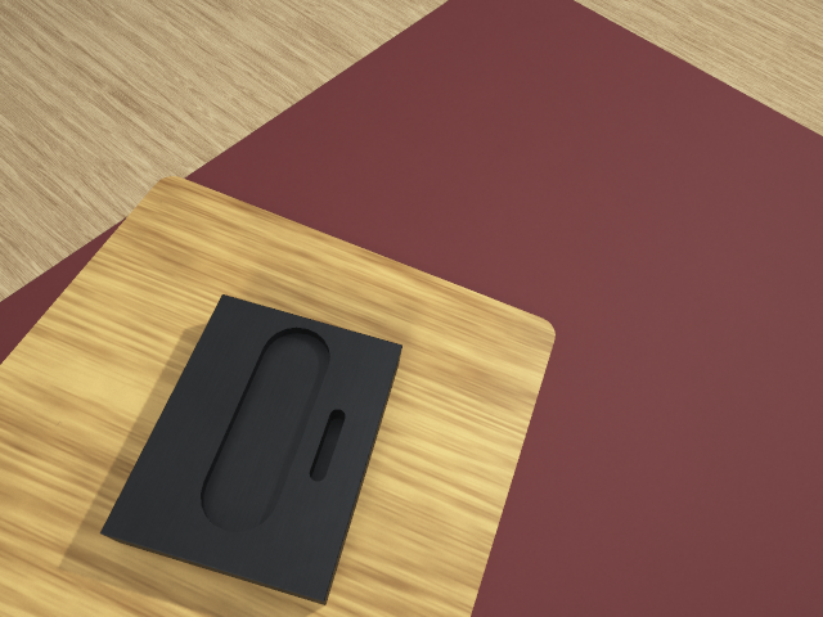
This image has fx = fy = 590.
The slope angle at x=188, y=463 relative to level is 0°.
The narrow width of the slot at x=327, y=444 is 0.9 cm.
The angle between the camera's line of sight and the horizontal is 60°.
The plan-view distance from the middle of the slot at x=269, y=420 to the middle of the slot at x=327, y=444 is 3.7 cm.
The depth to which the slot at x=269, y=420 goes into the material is 0.8 cm.
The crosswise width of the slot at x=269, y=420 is 4.3 cm.
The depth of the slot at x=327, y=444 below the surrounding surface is 1.6 cm.
